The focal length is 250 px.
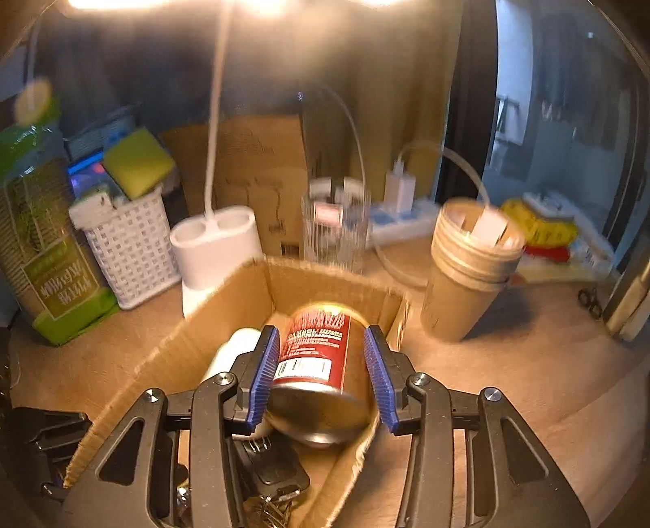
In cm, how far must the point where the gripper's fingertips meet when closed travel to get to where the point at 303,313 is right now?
1.7

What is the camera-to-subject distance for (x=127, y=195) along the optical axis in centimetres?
18.0

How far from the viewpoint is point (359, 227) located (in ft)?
0.68

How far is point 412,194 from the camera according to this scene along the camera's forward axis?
327 millimetres

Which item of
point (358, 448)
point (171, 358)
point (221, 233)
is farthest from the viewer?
point (221, 233)

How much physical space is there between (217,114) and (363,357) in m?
0.19

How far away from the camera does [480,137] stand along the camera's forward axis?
0.36 meters

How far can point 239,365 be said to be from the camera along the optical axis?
0.282 ft

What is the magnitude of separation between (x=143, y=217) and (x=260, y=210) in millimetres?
128

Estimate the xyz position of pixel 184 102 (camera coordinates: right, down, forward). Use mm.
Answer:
(-202, -240, 271)

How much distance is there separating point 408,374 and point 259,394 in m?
0.05

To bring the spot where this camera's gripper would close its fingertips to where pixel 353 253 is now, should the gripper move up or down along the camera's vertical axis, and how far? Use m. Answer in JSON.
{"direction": "up", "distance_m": 0.047}

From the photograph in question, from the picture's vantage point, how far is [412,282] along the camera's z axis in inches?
10.50

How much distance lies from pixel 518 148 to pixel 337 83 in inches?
82.20

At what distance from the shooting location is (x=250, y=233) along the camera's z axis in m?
0.24

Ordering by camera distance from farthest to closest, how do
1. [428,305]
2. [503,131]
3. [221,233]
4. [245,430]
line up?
[503,131], [221,233], [428,305], [245,430]

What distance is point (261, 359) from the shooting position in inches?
3.52

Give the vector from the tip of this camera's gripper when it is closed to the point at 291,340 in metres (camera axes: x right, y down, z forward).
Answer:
(-0.017, 0.002, -0.005)

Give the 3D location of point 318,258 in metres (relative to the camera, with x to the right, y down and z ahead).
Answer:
(-0.003, -0.006, 0.222)

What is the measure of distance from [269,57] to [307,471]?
415mm

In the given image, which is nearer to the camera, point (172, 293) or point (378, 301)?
point (378, 301)

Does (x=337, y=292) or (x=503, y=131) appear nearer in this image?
(x=337, y=292)

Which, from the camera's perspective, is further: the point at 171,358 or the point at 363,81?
the point at 363,81

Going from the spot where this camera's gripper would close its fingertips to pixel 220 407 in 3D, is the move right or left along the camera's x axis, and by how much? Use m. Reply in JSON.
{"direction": "left", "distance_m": 0.031}

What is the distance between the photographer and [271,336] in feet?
0.35

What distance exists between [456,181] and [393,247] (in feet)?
0.79

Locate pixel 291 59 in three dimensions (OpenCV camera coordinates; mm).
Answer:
(-37, -255, 231)
